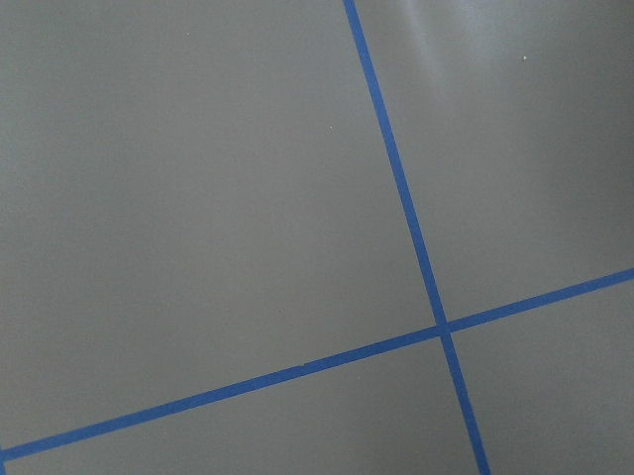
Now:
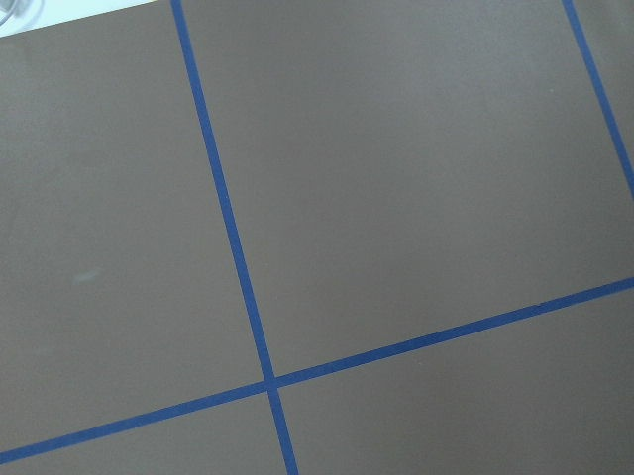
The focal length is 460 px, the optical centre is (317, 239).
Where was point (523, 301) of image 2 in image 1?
[284, 362]
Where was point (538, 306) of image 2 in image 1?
[300, 367]
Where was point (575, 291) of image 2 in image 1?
[342, 351]
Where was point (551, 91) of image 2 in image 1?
[331, 129]
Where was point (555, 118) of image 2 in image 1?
[333, 159]
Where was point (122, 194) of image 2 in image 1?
out of view
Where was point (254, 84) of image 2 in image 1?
out of view
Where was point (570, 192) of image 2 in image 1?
[344, 242]
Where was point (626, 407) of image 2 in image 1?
out of view
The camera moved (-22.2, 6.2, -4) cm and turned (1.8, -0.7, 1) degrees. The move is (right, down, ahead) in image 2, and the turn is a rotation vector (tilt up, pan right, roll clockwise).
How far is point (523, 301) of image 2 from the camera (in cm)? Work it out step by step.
In image 1: (284, 362)
Lens distortion: small
Corrected for the turn = (284, 362) rotated by (-1.8, 0.7, -1) degrees = (292, 378)
Parallax in x = 292 − 523 = -231 px
Pixels from centre = 292 − 317 = -25 px
Depth = (focal length × move right − pixels from centre × move ahead) ÷ parallax = (460 × (-22.2) − (-25) × (-4)) ÷ (-231) = (-10212 − 100) ÷ (-231) = -10312 ÷ (-231) = 44.6 cm
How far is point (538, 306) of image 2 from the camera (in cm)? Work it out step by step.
In image 1: (300, 367)
Lens distortion: small
Corrected for the turn = (300, 367) rotated by (-1.8, 0.7, -1) degrees = (308, 383)
Parallax in x = 308 − 538 = -230 px
Pixels from centre = 308 − 317 = -9 px
Depth = (focal length × move right − pixels from centre × move ahead) ÷ parallax = (460 × (-22.2) − (-9) × (-4)) ÷ (-230) = (-10212 − 36) ÷ (-230) = -10248 ÷ (-230) = 44.6 cm
